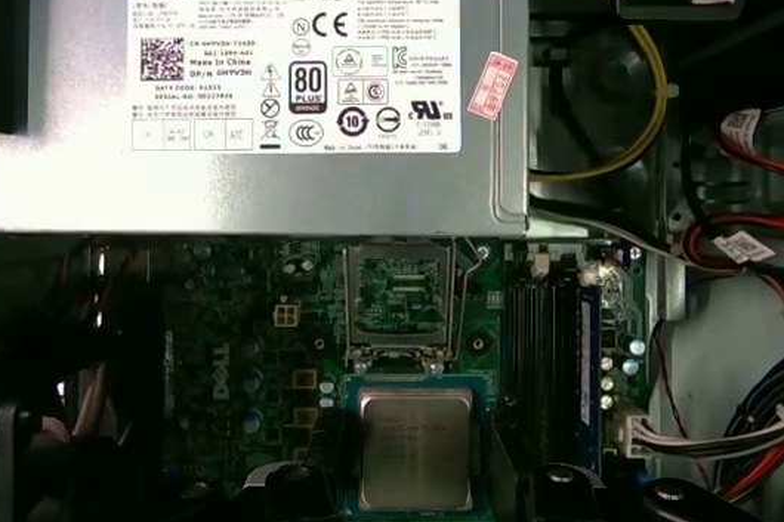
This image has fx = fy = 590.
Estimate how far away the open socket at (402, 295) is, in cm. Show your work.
Real size ~ 4.9 cm
Edges: (346, 293), (451, 297)
Size in pixels = sqrt((451 - 346)**2 + (297 - 293)**2) = 105 px
Depth = focal length * real size / size in pixels = 590 * 4.9 / 105 = 27.5 cm
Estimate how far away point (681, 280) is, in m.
0.28
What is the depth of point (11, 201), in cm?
13.5
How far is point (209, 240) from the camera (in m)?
0.28
